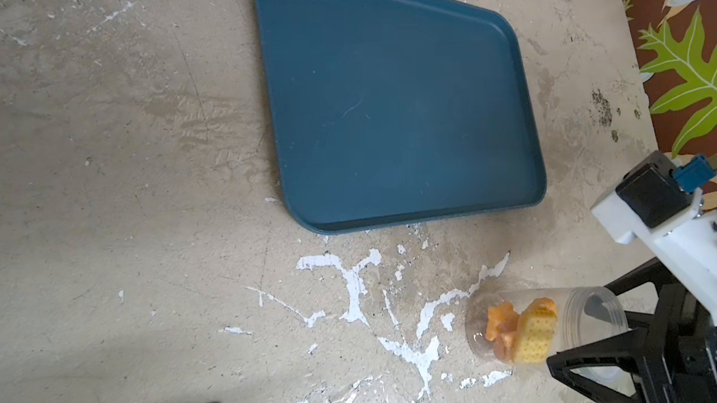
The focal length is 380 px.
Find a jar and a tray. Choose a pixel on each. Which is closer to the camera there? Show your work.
Jar: pixel (552, 319), depth ~ 30.2 cm
Tray: pixel (406, 140), depth ~ 35.3 cm
Depths: 30.2 < 35.3
Answer: jar
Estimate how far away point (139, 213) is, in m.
0.234
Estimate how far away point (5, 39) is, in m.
0.214
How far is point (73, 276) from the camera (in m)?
0.213
